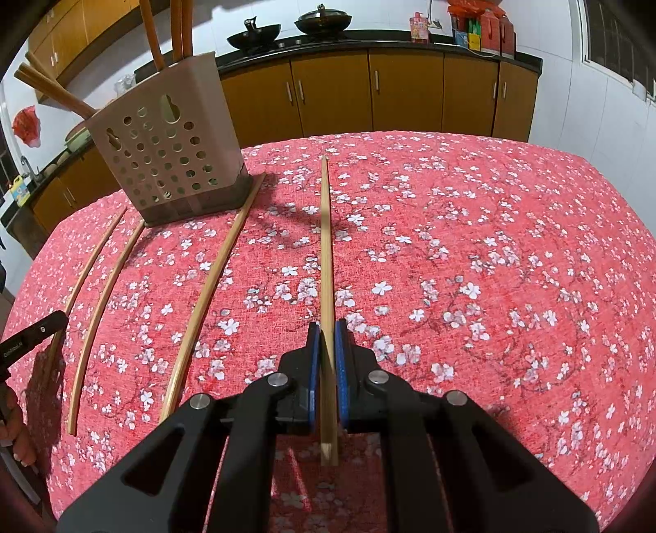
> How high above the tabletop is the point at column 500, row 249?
0.0 inches.
